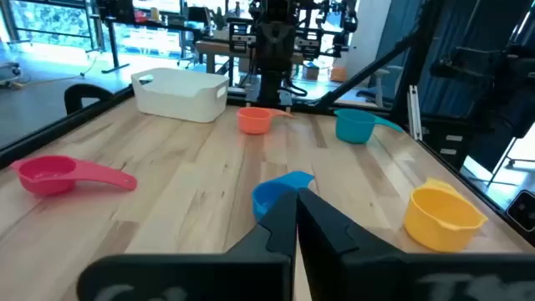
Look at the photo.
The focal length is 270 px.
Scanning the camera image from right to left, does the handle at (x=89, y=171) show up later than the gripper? yes
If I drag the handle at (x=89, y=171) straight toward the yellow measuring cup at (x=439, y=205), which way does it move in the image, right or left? right
